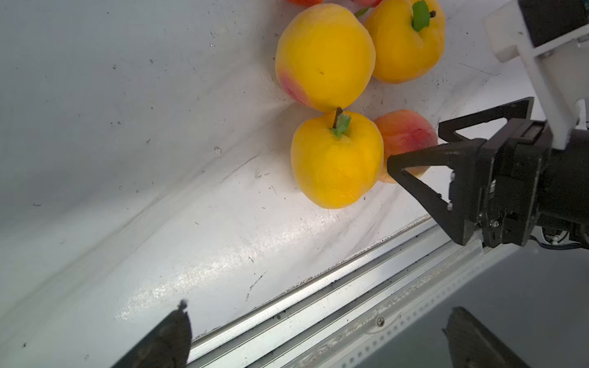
From the viewpoint of this photo, the point at <449, 250> is 35.6 cm away.
Along the camera's viewing axis, the point at <435, 159> is 18.0 cm out.
The point at <525, 50> and the point at <449, 250> sit about 26.5 cm from each other.
The z-distance from the camera to the point at <313, 145> is 20.2 cm.
Comparing the point at <425, 326> with the point at <126, 334>, the nearer to the camera is the point at <126, 334>.
The camera sees the point at <37, 237> at a depth of 19.1 cm.
Along the camera's viewing axis, the point at <525, 50> is 15.2 cm out.
Between the point at <126, 334> and the point at <425, 326>, the distance is 32.3 cm.
